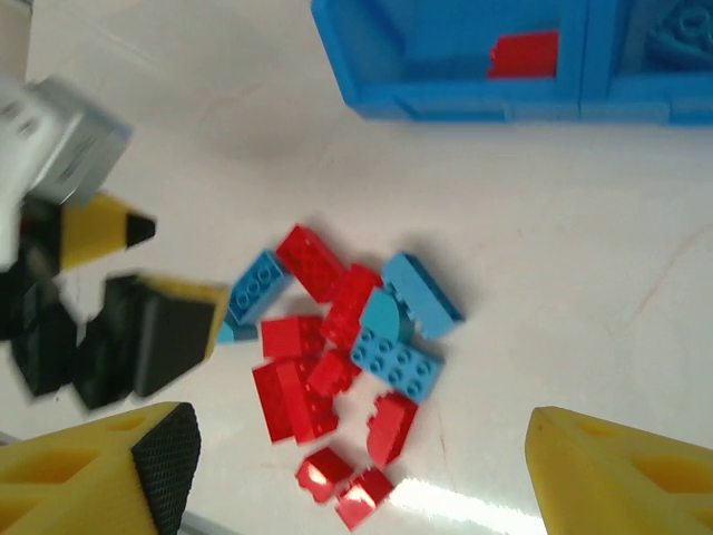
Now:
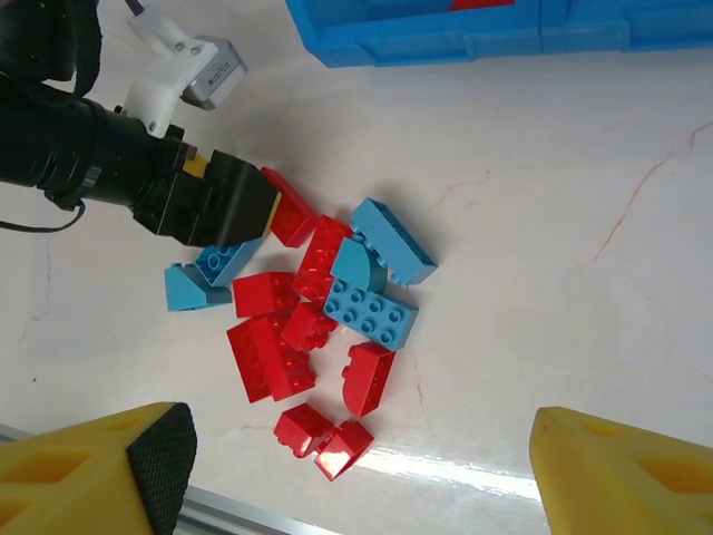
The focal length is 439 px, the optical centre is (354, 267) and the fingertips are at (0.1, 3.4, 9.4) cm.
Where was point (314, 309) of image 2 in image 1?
[341, 355]
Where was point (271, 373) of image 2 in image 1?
[294, 416]
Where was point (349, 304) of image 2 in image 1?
[376, 353]
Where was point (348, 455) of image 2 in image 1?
[368, 504]
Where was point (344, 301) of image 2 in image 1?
[371, 349]
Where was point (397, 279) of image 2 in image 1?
[425, 332]
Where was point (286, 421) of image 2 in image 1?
[308, 465]
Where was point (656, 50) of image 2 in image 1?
[695, 128]
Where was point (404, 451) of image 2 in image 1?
[425, 504]
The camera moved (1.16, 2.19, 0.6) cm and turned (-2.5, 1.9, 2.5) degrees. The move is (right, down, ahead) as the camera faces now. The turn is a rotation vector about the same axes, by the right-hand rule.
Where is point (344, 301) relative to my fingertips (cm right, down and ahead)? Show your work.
Match in image 1: (371, 349)
Lens distortion: small
Corrected for the turn = (371, 349) rotated by (2.5, -1.9, -2.5) degrees = (359, 329)
Parallax in y = 329 - 301 = 28 px
Pixels from centre = 329 - 267 = 62 px
Depth = (focal length * move down - pixels from centre * move ahead) / parallax = (439 * 2.19 - 62 * 0.6) / 28 = (961.41 - 37.2) / 28 = 924.21 / 28 = 33.0 cm
Right of the camera = (x - centre x) * depth / focal length = (344 - 354) * 33.0 / 439 = -0.8 cm
Down from the camera = (y - centre y) * depth / focal length = (301 - 267) * 33.0 / 439 = 2.6 cm
From the fingertips = (right, down, depth) - fingertips = (-0.8, 2.6, 33.0) - (0.1, 3.4, 9.4) = (-0.9, -0.8, 23.6) cm
Between the fingers? no
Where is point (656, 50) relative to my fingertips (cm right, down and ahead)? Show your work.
Match in image 1: (695, 128)
Lens distortion: small
Corrected for the turn = (695, 128) rotated by (2.5, -1.9, -2.5) degrees = (671, 96)
Parallax in y = 96 - 50 = 46 px
Pixels from centre = 96 - 267 = -171 px
Depth = (focal length * move down - pixels from centre * move ahead) / parallax = (439 * 2.19 - (-171) * 0.6) / 46 = (961.41 - (-102.6)) / 46 = 1064.01 / 46 = 23.1 cm
Right of the camera ≈ 16.1 cm
Down from the camera ≈ -11.6 cm
From the fingertips = (right, down, depth) - fingertips = (16.1, -11.6, 23.1) - (0.1, 3.4, 9.4) = (16.0, -15.0, 13.7) cm
Between the fingers? no
